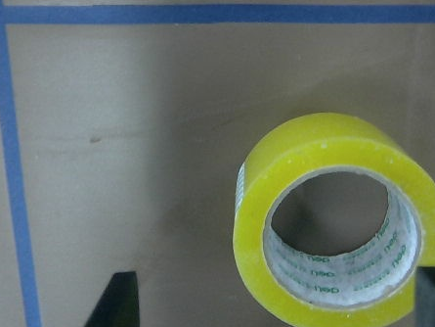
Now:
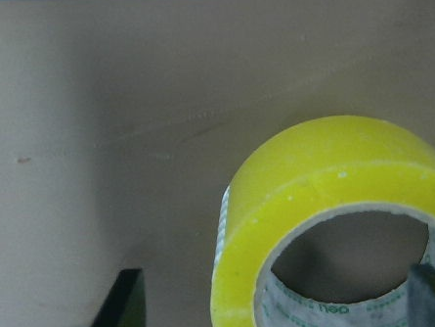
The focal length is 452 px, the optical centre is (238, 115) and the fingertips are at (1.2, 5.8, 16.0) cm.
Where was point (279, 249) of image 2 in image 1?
[281, 197]
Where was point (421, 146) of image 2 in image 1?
[378, 132]
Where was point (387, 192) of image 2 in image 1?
[353, 158]
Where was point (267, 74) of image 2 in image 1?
[274, 82]
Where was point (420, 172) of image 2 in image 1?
[374, 145]
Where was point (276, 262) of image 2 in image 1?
[279, 210]
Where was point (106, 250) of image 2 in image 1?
[150, 210]
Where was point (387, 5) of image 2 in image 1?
[358, 36]
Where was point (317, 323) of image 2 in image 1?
[305, 266]
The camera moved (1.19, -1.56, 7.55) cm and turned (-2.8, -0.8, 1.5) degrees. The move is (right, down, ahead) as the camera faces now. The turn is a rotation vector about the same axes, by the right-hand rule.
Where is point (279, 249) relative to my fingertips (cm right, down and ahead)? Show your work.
Same point in image 1: (281, 197)
Lens distortion: small
Without the rotation = (281, 197) rotated by (2.8, 0.8, -1.5) degrees = (289, 173)
Shift in y = 173 - 249 = -76 px
Pixels from centre = 173 - 115 = 58 px
Depth = (focal length · move down - pixels from centre · move ahead) / shift = (452 · (-1.56) - 58 · 7.55) / (-76) = (-705.12 - 437.9) / (-76) = -1143.02 / (-76) = 15.0 cm
Right of the camera = (x - centre x) · depth / focal length = (279 - 238) · 15.0 / 452 = 1.4 cm
Down from the camera = (y - centre y) · depth / focal length = (249 - 115) · 15.0 / 452 = 4.4 cm
From the fingertips = (right, down, depth) - fingertips = (1.4, 4.4, 15.0) - (1.2, 5.8, 16.0) = (0.2, -1.4, -1.0) cm
Between the fingers? maybe
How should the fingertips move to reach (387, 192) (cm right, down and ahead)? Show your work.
Same point in image 1: (353, 158)
Lens distortion: small
Without the rotation = (353, 158) rotated by (2.8, 0.8, -1.5) degrees = (360, 133)
Shift in y = 133 - 192 = -59 px
Pixels from centre = 133 - 115 = 18 px
Depth = (focal length · move down - pixels from centre · move ahead) / shift = (452 · (-1.56) - 18 · 7.55) / (-59) = (-705.12 - 135.9) / (-59) = -841.02 / (-59) = 14.3 cm
Right of the camera = (x - centre x) · depth / focal length = (387 - 238) · 14.3 / 452 = 4.7 cm
Down from the camera = (y - centre y) · depth / focal length = (192 - 115) · 14.3 / 452 = 2.4 cm
From the fingertips = (right, down, depth) - fingertips = (4.7, 2.4, 14.3) - (1.2, 5.8, 16.0) = (3.5, -3.4, -1.7) cm
Between the fingers? no
